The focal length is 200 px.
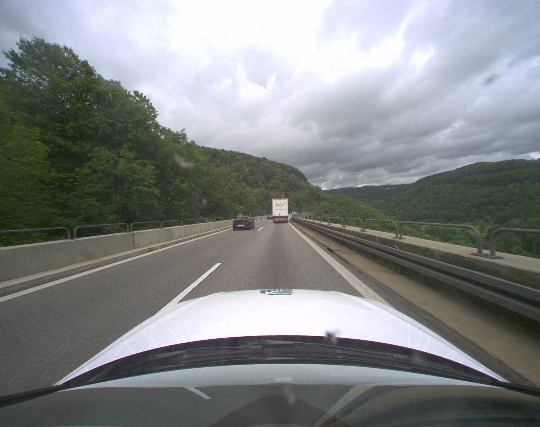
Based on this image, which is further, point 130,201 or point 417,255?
point 130,201

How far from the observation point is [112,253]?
24.4ft

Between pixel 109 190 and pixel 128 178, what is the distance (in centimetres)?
201

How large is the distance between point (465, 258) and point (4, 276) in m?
8.93

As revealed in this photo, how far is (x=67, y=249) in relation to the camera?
5924 mm

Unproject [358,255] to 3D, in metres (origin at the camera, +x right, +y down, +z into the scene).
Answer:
(2.62, 1.32, 6.27)

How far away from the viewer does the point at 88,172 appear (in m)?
18.6

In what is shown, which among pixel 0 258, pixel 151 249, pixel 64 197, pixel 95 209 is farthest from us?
pixel 64 197

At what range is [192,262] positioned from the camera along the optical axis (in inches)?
253

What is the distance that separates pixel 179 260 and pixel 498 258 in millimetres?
7286

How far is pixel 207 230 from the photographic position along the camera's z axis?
57.7 feet

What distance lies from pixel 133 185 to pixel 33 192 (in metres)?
7.14

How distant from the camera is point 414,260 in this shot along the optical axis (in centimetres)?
375

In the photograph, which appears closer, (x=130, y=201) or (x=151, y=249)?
(x=151, y=249)

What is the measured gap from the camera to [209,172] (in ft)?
159

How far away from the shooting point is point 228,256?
7.29m

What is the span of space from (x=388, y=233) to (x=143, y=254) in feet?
28.5

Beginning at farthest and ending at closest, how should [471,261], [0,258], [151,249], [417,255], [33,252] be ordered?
[151,249] → [33,252] → [0,258] → [417,255] → [471,261]

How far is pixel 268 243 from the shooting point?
10.1 metres

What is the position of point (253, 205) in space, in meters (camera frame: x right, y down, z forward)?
(-5.87, -1.85, 57.20)

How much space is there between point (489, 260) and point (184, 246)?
1028cm

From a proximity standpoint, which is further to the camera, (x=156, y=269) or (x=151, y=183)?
(x=151, y=183)

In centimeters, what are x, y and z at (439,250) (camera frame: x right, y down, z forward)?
(272, 62, 331)
